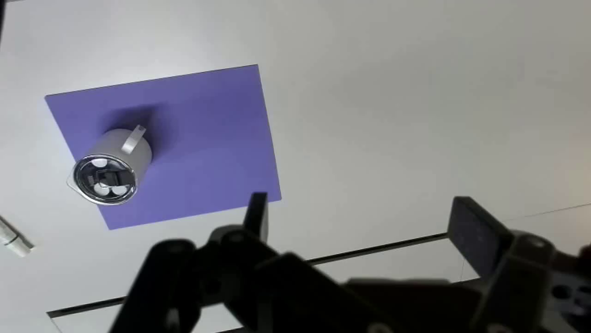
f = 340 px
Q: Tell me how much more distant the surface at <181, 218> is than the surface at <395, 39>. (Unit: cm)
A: about 10.4 centimetres
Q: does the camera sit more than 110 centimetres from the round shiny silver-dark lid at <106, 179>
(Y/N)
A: N
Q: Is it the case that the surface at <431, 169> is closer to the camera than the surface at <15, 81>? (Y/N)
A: N
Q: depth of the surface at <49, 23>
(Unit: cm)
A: about 46.6 centimetres
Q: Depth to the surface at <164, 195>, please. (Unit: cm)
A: about 62.0 centimetres
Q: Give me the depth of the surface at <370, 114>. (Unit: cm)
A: about 60.2 centimetres
